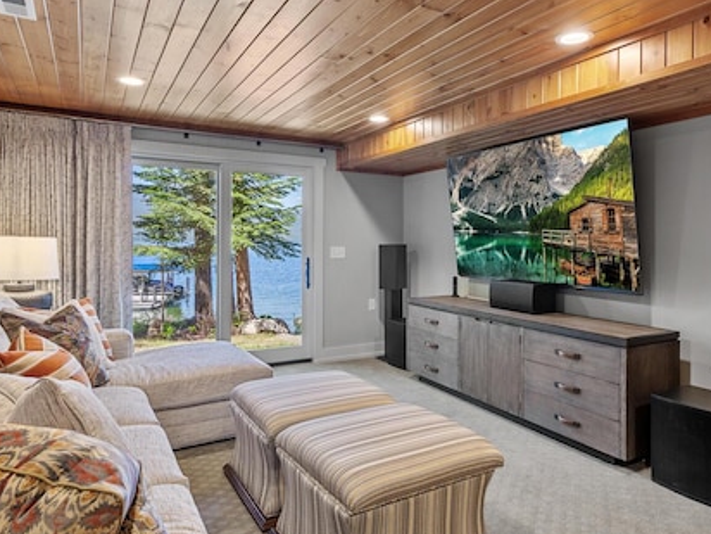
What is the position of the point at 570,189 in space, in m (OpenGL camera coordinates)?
(1.49, 0.54, -3.41)

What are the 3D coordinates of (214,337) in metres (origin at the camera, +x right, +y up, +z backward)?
(-1.33, -0.67, -5.30)

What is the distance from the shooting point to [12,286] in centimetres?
426

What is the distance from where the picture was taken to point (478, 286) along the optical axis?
4921 millimetres

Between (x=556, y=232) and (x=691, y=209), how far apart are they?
34.8 inches

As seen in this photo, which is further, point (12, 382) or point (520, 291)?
point (520, 291)

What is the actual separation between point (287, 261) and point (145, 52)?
9.64ft

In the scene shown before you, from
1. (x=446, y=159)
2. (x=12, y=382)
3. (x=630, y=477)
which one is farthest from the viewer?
(x=446, y=159)

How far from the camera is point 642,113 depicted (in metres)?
2.94

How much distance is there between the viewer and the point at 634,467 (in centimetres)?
287

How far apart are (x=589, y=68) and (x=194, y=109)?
3004 mm

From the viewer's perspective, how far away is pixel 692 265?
2968mm

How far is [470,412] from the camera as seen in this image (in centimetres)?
395

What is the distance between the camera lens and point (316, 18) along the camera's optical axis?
230cm

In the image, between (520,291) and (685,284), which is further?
(520,291)

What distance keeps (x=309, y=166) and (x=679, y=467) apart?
4.21 meters

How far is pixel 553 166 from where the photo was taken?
3487 mm

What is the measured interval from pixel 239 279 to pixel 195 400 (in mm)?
2056

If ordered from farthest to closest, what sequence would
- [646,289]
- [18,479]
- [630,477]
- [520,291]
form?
[520,291] → [646,289] → [630,477] → [18,479]

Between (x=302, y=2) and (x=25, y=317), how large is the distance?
7.33 feet

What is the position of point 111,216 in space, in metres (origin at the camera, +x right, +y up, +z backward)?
(-2.03, 0.44, -4.65)

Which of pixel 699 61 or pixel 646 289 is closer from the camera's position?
pixel 699 61

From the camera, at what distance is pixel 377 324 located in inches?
236
